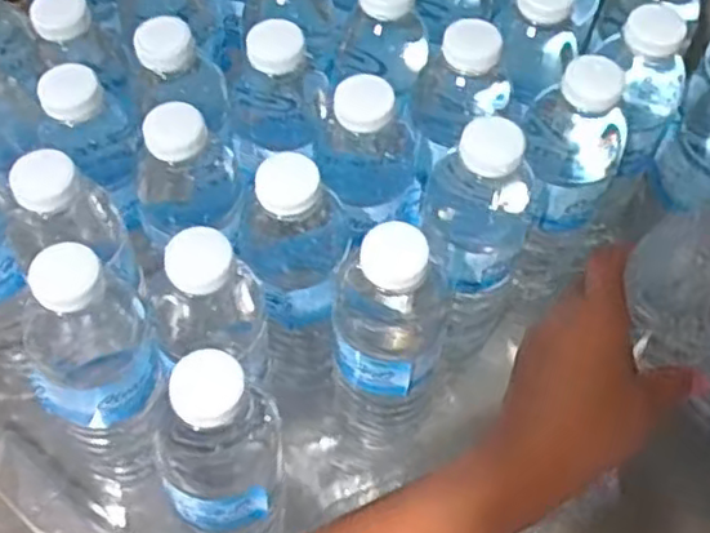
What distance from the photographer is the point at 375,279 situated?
0.38 meters

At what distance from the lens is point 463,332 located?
552mm

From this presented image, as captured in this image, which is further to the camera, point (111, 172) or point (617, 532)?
point (617, 532)

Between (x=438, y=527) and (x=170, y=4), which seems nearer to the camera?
(x=438, y=527)

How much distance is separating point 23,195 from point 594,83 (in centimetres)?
29.1

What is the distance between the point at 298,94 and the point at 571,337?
21.2 cm

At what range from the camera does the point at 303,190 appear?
39.2cm

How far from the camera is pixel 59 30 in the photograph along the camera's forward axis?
0.45m

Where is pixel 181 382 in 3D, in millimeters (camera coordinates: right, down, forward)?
(-71, 47, 335)

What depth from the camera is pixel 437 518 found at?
1.195 feet

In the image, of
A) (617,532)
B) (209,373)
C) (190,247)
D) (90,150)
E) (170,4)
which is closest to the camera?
(209,373)

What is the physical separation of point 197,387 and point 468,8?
0.32 m

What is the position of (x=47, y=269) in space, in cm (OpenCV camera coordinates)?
(-13.8, 0.1, 36.4)

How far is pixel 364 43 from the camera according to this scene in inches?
18.91

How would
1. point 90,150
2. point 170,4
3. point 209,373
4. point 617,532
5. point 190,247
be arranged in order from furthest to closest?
point 617,532 > point 170,4 > point 90,150 > point 190,247 > point 209,373

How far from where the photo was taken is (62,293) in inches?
14.27

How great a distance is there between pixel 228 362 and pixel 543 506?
155 millimetres

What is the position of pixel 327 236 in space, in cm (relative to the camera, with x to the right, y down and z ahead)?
(-1.5, -1.6, 44.6)

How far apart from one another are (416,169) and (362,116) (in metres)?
0.07

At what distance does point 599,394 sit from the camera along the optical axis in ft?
1.27

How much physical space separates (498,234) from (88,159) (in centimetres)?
23.4

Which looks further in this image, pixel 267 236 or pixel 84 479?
pixel 84 479

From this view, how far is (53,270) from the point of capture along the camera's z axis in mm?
363
